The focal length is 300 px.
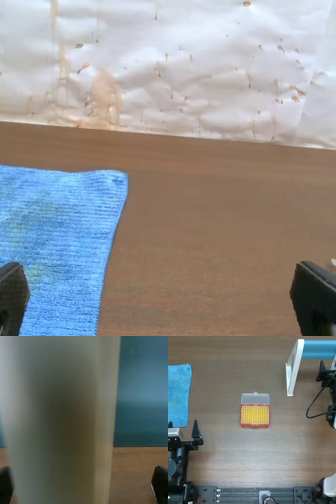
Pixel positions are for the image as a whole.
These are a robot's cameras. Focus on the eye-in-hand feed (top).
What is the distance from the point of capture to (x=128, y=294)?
286 mm

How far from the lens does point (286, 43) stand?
0.557 meters

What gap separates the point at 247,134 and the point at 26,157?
1.399ft

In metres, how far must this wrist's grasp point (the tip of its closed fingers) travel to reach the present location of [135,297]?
0.209

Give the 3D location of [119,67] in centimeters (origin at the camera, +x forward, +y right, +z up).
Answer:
(57.3, -9.3, 19.1)

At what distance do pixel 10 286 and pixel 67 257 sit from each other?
242 millimetres

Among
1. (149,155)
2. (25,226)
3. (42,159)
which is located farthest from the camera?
(149,155)

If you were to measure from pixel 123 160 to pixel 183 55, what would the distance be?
0.754 feet

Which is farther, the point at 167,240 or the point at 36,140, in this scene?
the point at 36,140

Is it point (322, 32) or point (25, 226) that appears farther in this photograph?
point (322, 32)

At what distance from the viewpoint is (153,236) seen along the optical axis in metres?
0.359

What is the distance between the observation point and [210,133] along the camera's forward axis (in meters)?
0.633

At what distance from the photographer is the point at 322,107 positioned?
60.9 centimetres

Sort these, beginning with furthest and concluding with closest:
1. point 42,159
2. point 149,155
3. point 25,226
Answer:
point 149,155
point 42,159
point 25,226

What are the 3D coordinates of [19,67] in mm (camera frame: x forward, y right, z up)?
(569, -289, 194)

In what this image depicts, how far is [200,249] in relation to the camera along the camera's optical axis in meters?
0.348

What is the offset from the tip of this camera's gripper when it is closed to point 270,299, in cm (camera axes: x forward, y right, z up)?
(20.3, 10.4, -9.3)

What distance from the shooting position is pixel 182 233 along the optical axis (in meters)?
0.369

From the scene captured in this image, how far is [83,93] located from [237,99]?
11.98 inches

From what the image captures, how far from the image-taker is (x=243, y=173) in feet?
1.674

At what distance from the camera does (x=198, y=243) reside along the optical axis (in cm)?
35.6

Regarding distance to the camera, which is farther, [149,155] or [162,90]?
[162,90]

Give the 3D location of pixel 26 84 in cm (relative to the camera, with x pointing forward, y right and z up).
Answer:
(58.3, -28.1, 16.5)

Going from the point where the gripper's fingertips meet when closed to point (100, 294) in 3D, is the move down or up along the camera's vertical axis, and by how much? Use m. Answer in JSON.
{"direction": "down", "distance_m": 0.083}

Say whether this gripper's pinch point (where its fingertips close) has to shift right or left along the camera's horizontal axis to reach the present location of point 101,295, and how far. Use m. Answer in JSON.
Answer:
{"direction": "left", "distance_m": 0.059}

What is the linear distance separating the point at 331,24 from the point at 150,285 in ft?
1.767

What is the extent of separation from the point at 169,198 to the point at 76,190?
0.427ft
